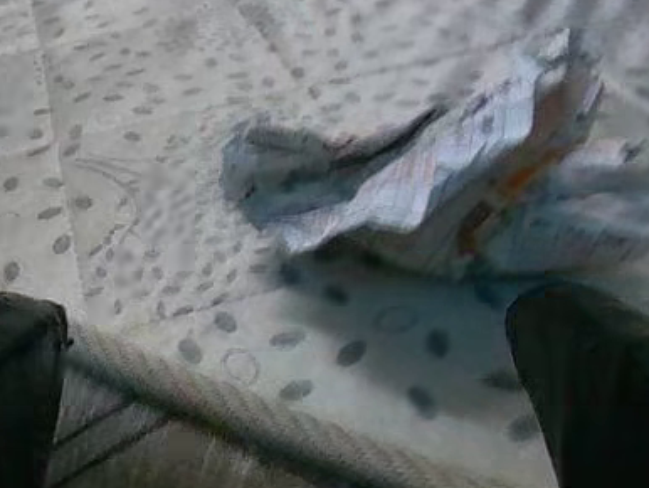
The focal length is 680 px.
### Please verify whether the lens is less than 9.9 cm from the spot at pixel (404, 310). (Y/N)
N

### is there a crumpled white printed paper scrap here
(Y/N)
Y

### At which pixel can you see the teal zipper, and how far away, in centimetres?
not found

